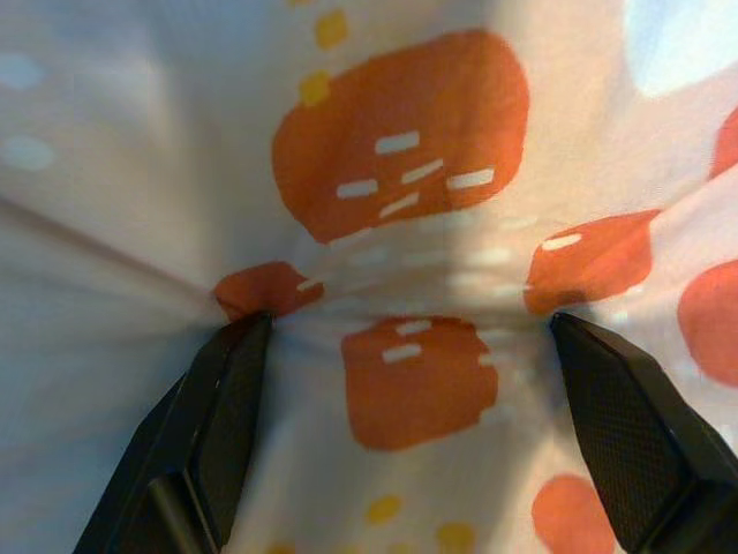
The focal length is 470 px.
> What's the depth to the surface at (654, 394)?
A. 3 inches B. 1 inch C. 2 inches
A
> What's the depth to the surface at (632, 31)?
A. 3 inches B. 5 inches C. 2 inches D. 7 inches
A
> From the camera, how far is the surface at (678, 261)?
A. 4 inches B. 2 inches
A
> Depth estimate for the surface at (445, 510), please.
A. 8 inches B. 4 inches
B
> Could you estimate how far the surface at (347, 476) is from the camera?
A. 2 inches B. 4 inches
B
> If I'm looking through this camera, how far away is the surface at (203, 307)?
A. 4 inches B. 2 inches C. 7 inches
A
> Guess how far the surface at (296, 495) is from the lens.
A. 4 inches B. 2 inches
A
